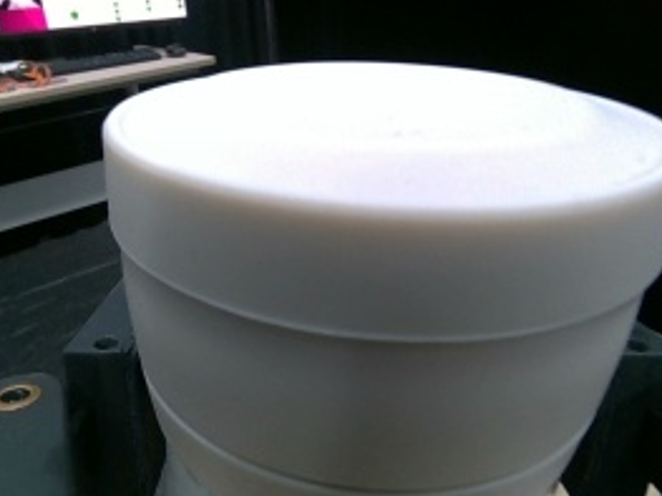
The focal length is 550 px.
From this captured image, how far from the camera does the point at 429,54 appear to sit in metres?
1.234

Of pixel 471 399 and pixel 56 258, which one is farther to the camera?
pixel 56 258

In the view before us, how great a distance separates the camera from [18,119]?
157.1 centimetres

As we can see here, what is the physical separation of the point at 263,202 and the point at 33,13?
1.786m

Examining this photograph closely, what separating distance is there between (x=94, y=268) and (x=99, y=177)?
1.750 m

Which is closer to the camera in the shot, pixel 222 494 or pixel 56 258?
pixel 222 494

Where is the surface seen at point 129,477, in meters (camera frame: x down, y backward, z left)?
(0.033, -0.075, 0.029)

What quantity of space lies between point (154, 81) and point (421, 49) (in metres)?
0.763

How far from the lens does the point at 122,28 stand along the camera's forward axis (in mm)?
1672

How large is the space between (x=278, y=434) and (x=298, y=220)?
0.079 ft

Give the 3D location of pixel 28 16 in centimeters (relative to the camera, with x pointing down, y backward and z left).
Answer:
(-64.9, -148.7, 84.6)

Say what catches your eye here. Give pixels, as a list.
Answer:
- white cap (391, 200)

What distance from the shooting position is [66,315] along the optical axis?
0.213m

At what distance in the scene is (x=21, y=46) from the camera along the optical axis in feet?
5.048

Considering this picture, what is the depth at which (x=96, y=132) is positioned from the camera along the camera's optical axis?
5.776 feet

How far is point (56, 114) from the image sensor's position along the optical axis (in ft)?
5.391

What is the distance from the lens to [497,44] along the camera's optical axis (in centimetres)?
110.3

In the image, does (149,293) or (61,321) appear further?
(61,321)
